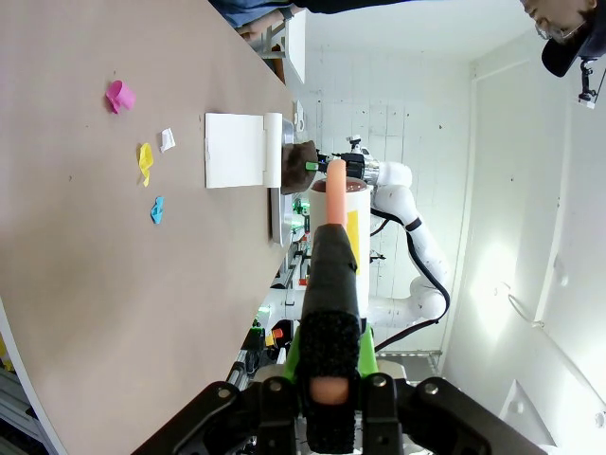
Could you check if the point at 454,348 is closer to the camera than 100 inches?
no
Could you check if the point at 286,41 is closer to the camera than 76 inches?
yes
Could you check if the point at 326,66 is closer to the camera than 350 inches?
yes
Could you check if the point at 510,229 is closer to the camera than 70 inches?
no
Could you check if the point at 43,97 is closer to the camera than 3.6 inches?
no
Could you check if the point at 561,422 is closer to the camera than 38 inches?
no
